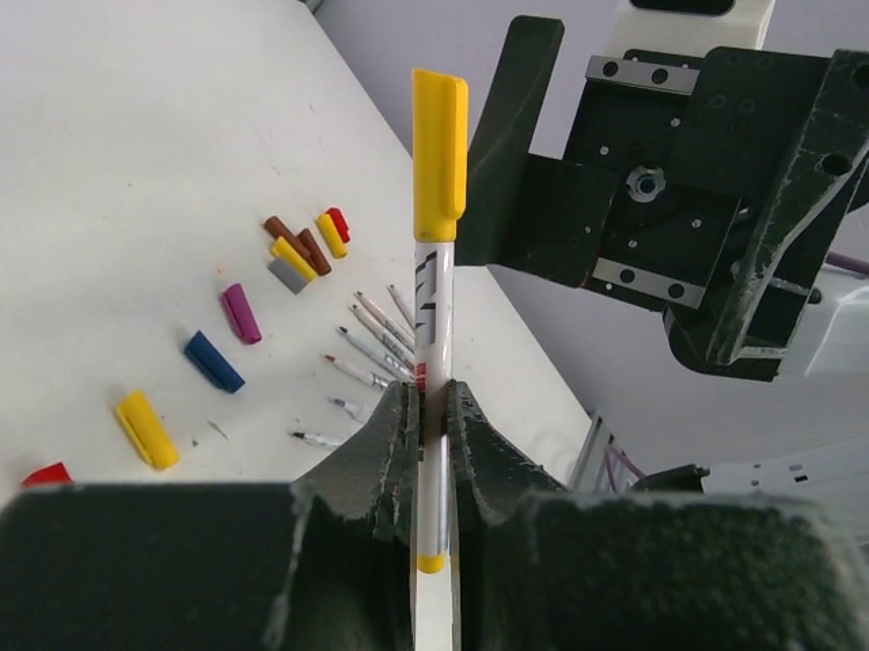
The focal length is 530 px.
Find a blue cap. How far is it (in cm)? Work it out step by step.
Position in the image: (200, 351)
Opposite edges: (190, 341), (238, 388)
Span in pixels = sqrt((238 - 190)^2 + (388 - 341)^2) = 67 px
Real span ≈ 3.9 cm
Distance = focal length * real span / span in pixels = 530 * 3.9 / 67 = 30.9 cm
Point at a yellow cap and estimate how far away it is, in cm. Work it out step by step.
Position in the image: (439, 94)
Opposite edges: (440, 73), (440, 242)
Span in pixels = 242 - 73 = 169 px
Real span ≈ 3.9 cm
Distance = focal length * real span / span in pixels = 530 * 3.9 / 169 = 12.2 cm
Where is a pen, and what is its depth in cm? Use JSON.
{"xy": [370, 379], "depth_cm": 41.3}
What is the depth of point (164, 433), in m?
0.267
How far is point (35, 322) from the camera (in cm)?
25.6
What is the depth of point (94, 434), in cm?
24.9
